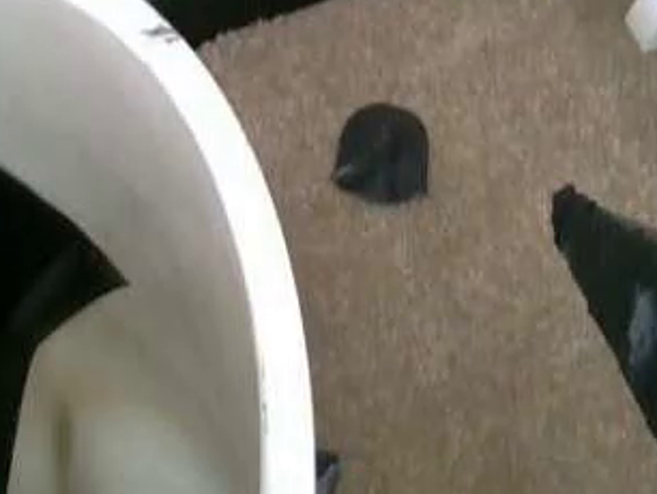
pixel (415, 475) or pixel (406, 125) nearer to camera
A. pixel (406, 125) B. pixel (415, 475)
B
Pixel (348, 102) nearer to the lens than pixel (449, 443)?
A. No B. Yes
A
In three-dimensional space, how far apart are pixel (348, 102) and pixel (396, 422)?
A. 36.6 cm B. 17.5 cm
B
